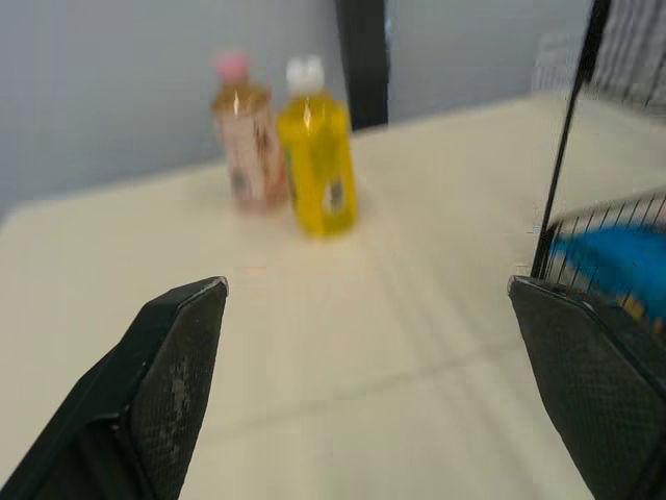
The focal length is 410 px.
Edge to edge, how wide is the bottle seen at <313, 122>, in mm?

About 53 mm.

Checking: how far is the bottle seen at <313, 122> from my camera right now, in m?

About 0.325 m.

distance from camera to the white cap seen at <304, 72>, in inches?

About 12.3 in.

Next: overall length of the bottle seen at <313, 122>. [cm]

About 15.0 cm.

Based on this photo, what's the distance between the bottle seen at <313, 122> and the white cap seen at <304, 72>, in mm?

About 37 mm.

